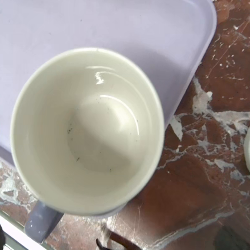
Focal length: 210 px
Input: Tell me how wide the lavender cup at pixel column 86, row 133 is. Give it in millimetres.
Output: I'd put it at 86 mm.
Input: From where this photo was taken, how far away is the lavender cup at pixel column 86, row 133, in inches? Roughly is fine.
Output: I'd estimate 8 in.
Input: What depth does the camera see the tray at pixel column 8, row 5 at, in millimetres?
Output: Close to 230 mm.
